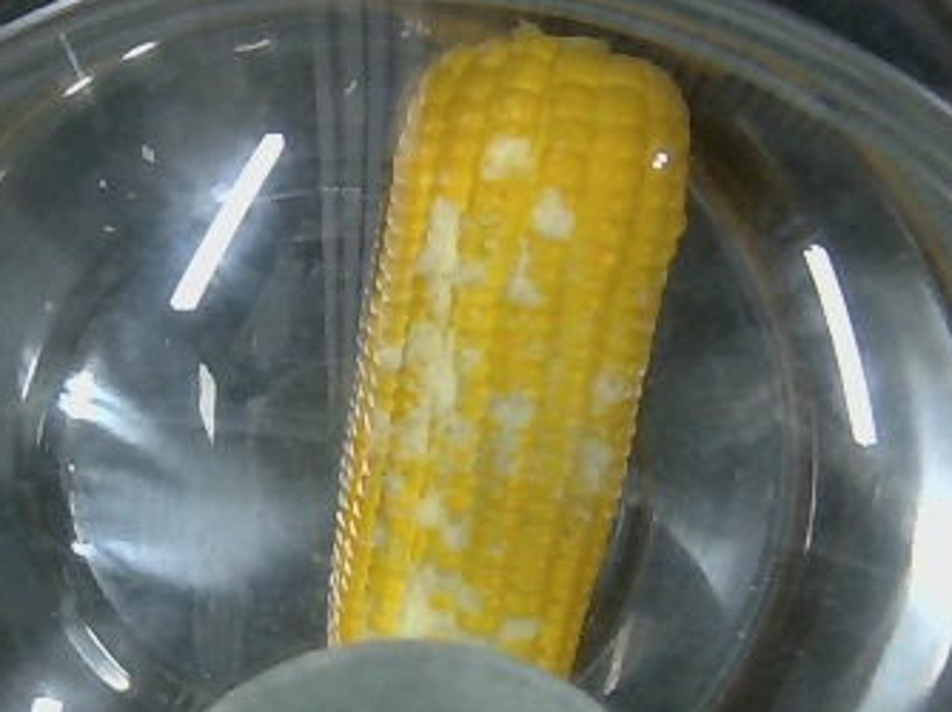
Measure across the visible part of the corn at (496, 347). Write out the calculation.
Actual size ≈ 4.9 cm
Edges: (366, 321), (642, 377)
Size in the image = √((642 − 366)² + (377 − 321)²) = 282 px
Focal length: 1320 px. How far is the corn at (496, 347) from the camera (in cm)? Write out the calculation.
Depth = focal length × actual size ÷ size in the image = 1320 × 4.9 ÷ 282 = 22.9 cm
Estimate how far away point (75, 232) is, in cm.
25.9
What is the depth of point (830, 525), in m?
0.263
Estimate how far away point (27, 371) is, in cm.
27.2
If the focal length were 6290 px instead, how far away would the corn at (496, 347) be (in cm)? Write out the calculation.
Depth = focal length × actual size ÷ size in the image = 6290 × 4.9 ÷ 282 = 109.3 cm
